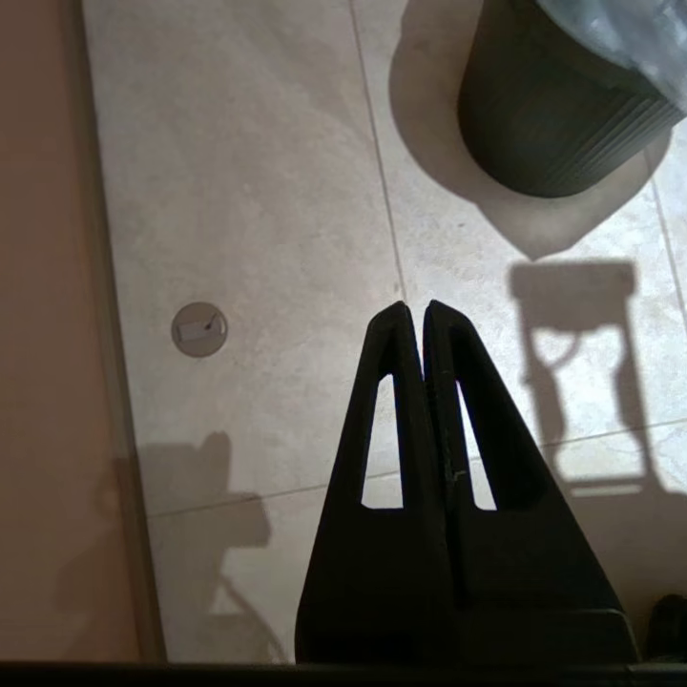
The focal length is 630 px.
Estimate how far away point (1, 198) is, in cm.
45.7
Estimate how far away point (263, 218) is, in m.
0.682
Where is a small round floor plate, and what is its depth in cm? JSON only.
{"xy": [197, 325], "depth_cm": 66.3}
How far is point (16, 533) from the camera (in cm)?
41.3
